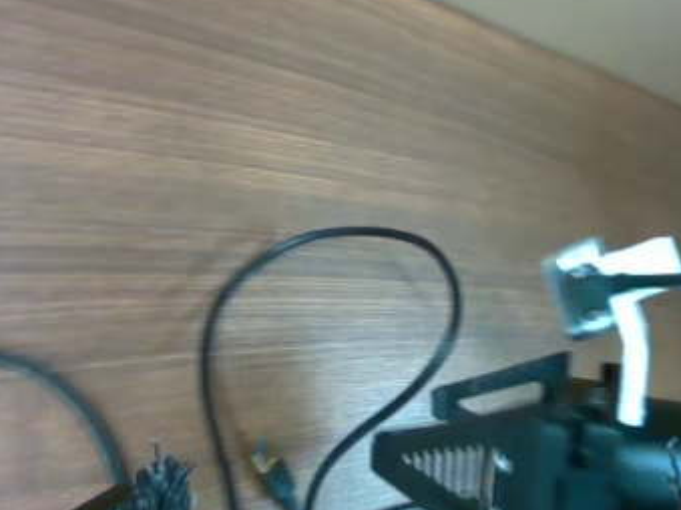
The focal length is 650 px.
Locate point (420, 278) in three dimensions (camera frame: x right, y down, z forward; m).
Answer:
(0.058, 0.016, 0.458)

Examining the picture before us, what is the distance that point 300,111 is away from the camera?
16.95 inches

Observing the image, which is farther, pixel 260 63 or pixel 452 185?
pixel 452 185

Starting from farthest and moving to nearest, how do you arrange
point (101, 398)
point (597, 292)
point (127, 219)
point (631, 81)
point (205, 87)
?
point (631, 81) → point (205, 87) → point (127, 219) → point (101, 398) → point (597, 292)

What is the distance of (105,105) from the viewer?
0.363 meters

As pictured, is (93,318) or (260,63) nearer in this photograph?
(93,318)

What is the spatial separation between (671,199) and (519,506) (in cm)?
56.6

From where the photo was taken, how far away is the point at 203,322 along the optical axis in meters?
0.367

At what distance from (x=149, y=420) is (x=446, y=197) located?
26.1 centimetres

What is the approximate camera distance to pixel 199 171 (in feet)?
1.262

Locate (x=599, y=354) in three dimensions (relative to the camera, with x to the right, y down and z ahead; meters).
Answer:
(0.233, 0.090, 0.557)

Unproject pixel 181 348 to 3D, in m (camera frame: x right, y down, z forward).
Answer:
(-0.081, 0.049, 0.358)

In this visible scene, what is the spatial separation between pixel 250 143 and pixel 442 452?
0.225 meters

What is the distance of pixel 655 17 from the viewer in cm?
56.0

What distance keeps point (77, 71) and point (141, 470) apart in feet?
0.671

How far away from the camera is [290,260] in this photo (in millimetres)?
404

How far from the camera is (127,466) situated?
0.331 meters

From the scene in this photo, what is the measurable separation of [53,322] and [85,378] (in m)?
0.030

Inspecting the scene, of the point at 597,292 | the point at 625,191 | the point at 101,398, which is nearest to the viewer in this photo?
the point at 597,292

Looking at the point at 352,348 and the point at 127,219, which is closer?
the point at 127,219

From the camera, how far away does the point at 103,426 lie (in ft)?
1.080

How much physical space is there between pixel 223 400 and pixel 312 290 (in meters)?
0.085

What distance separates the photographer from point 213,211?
384 mm
